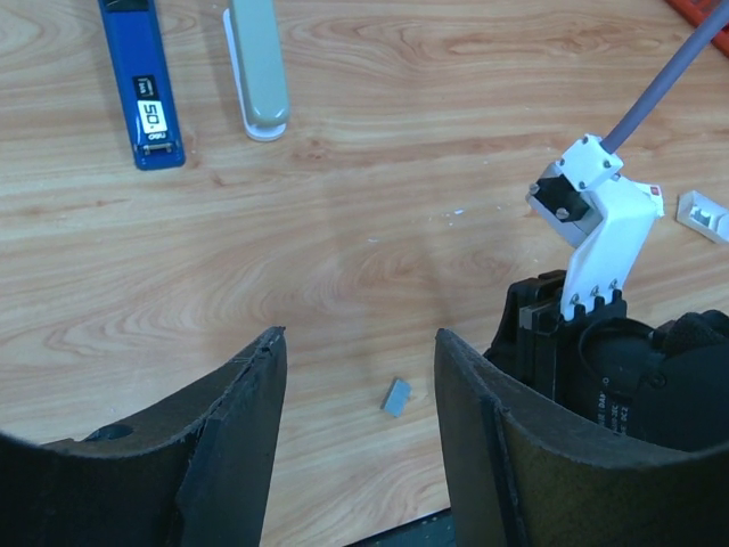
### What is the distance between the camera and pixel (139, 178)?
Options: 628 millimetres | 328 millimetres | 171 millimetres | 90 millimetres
328 millimetres

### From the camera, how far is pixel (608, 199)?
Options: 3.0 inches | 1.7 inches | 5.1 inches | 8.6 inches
8.6 inches

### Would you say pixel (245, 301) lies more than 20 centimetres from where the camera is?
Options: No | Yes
Yes

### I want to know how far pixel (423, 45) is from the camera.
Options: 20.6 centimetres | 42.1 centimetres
42.1 centimetres

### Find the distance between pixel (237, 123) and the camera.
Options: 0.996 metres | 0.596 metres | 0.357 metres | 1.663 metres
0.357 metres

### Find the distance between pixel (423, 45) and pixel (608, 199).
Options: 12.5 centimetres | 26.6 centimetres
26.6 centimetres

